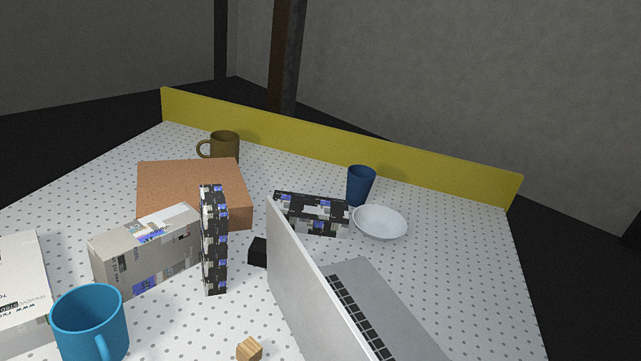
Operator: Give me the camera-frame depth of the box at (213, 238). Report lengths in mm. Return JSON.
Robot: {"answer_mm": 595}
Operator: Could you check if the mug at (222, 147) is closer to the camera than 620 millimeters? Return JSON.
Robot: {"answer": false}
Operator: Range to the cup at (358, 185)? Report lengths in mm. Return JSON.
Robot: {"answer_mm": 921}
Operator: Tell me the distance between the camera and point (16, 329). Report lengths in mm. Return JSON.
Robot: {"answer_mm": 505}
